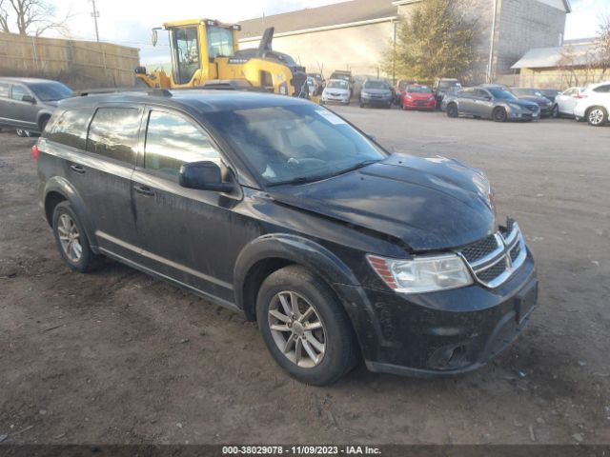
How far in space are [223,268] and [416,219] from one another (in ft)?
4.59

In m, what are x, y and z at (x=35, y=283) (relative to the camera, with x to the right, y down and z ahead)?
(-2.60, 0.53, 4.81)

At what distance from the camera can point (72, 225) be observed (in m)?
4.88

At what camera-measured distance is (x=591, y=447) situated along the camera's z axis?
2623 millimetres

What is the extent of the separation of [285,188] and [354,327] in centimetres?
101

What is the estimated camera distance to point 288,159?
3.64 m

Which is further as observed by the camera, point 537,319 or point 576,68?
point 576,68

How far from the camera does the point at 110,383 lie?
3256 millimetres

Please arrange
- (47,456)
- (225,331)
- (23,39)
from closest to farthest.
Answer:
(47,456) → (225,331) → (23,39)

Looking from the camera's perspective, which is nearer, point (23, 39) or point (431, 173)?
point (431, 173)

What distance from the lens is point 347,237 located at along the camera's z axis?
9.33ft

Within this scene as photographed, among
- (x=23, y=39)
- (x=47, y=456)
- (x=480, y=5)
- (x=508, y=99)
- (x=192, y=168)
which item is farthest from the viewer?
(x=480, y=5)

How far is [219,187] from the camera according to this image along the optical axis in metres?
3.30

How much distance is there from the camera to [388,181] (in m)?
3.44

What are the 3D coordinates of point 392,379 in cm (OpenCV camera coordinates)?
(57, 99, 325)

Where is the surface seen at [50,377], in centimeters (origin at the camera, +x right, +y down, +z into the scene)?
(-170, 99, 332)

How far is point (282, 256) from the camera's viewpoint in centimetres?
307

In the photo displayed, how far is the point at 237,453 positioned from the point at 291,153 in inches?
81.6

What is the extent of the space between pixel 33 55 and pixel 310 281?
34673 millimetres

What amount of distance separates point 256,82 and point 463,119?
11577mm

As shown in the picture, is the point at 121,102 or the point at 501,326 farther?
the point at 121,102

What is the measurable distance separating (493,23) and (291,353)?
3931cm

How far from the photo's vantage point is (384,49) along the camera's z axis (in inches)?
1657
